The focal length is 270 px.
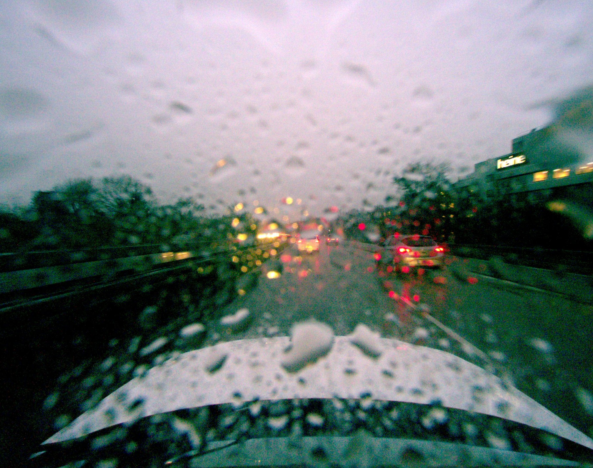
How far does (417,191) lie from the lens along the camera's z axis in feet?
90.4

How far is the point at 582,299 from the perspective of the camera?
5.63 metres

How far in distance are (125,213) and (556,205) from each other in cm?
7638

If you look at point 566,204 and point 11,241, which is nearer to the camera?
point 11,241

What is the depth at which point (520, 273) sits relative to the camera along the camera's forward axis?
943 centimetres

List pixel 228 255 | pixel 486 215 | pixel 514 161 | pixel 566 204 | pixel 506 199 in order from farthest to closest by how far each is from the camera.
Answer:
pixel 514 161 > pixel 486 215 > pixel 506 199 > pixel 566 204 > pixel 228 255

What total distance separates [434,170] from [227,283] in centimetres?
2686

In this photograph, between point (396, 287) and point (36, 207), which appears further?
point (36, 207)

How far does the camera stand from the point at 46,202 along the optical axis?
2168 cm

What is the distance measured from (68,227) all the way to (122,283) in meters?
22.5

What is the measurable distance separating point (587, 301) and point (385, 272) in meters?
5.46

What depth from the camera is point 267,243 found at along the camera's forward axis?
21711 mm

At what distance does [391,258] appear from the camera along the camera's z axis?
9145mm

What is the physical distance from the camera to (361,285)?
26.2 ft

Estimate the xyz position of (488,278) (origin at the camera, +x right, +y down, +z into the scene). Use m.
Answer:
(6.24, 1.44, 8.60)

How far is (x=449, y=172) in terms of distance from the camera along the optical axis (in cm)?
2724

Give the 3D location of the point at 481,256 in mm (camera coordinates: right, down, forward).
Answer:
(10981, 1304, 15669)

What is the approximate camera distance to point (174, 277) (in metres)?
5.95

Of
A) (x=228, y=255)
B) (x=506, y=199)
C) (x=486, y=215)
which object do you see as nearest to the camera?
(x=228, y=255)

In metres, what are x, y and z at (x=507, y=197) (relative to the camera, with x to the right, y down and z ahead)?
(32.50, -5.46, 40.62)

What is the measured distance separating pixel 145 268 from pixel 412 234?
7.85m

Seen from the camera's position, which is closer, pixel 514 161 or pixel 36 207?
pixel 36 207

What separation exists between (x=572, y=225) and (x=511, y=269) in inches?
1176
